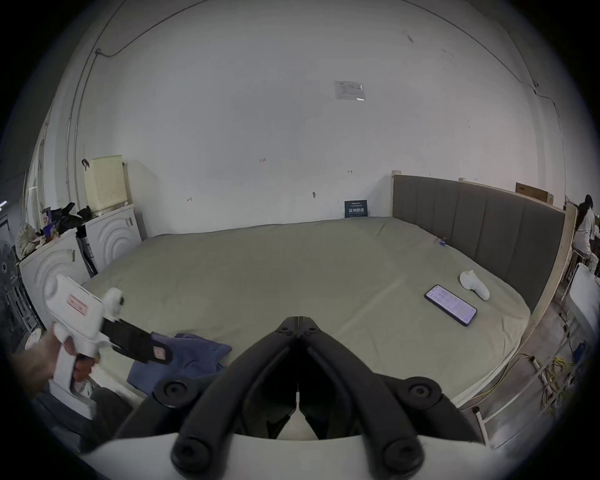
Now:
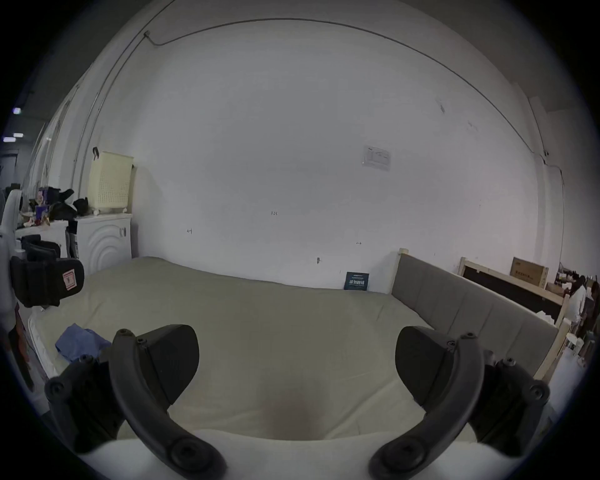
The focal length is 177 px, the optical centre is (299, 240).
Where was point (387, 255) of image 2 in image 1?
[380, 179]
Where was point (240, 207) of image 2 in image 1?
[229, 163]
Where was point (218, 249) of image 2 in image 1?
[218, 207]
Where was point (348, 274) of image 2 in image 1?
[346, 203]
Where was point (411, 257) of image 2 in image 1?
[403, 176]
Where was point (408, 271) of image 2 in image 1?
[403, 190]
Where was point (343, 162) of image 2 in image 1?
[317, 100]
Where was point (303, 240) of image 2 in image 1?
[295, 178]
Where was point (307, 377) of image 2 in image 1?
[310, 284]
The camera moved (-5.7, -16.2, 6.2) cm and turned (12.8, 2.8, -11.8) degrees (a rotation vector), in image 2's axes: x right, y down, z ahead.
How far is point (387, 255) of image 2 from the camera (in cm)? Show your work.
Match in image 1: (380, 179)
Lens distortion: too large to triangulate
Depth ≈ 122.3 cm
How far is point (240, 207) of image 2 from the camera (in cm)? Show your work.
Match in image 1: (229, 163)
Lens distortion: too large to triangulate
Depth ≈ 116.2 cm
